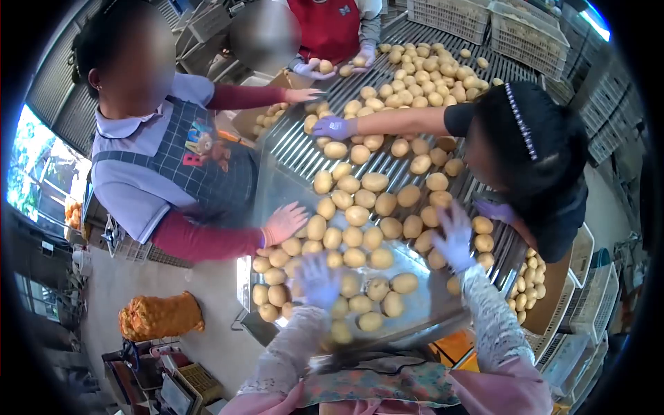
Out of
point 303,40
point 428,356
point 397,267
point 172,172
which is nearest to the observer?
point 172,172

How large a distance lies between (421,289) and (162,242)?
666mm

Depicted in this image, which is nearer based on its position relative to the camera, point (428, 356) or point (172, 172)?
point (172, 172)

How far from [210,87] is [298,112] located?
384 millimetres

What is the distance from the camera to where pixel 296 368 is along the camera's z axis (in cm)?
33.6

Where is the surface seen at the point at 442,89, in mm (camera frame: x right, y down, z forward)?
(431, -442, 670)

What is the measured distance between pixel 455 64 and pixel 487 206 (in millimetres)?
647

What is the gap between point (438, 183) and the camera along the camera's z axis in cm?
57.8

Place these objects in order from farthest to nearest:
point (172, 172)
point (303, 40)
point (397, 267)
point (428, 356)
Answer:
point (303, 40), point (397, 267), point (428, 356), point (172, 172)

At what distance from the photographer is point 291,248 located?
0.626 metres

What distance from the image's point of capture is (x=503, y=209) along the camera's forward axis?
452 millimetres

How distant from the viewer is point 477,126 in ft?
0.783

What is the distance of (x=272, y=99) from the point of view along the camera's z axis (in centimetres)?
64.0

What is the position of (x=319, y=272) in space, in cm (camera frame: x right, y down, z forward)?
(-3.4, 18.8, 54.8)

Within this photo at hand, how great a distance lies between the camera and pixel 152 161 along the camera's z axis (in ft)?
1.053

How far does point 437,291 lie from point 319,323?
336mm

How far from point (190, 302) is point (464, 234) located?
177.0 centimetres

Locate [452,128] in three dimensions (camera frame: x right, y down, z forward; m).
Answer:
(0.306, -0.187, 0.456)

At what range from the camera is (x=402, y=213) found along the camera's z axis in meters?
0.612

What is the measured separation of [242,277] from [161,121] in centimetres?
50.4

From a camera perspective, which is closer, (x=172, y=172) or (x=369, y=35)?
(x=172, y=172)

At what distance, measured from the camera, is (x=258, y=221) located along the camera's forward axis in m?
0.701
